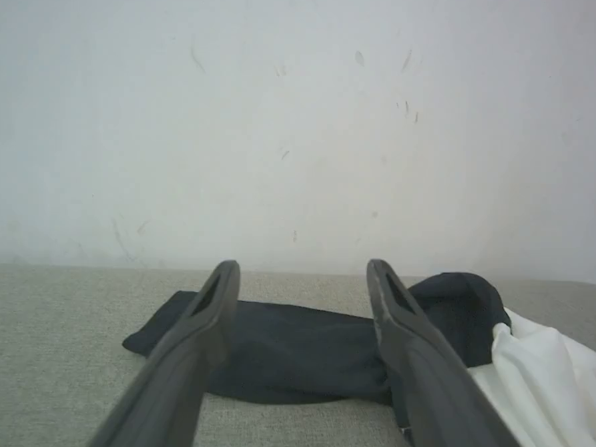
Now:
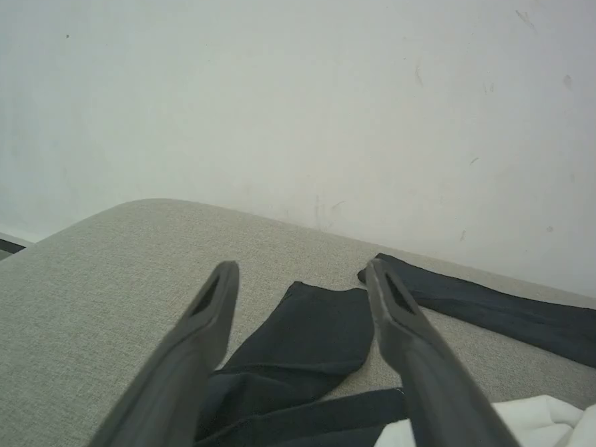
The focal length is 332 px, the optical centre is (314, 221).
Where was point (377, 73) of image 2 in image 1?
[147, 58]
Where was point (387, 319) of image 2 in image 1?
on the gripper
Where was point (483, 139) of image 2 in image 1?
[290, 130]
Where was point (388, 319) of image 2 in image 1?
on the gripper
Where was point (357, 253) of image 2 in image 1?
[146, 297]
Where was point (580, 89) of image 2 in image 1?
[374, 66]
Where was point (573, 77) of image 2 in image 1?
[366, 54]
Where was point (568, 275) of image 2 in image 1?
[399, 254]
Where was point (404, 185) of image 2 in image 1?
[216, 192]
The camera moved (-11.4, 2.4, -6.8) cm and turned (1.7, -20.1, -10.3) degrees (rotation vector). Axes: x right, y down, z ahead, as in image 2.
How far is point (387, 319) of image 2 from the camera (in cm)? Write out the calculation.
Match in image 1: it moves with the camera, so can't triangulate
Depth by eye ≈ 8.1 cm
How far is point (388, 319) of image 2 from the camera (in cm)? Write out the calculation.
Match in image 1: it moves with the camera, so can't triangulate
Depth by eye ≈ 8.0 cm
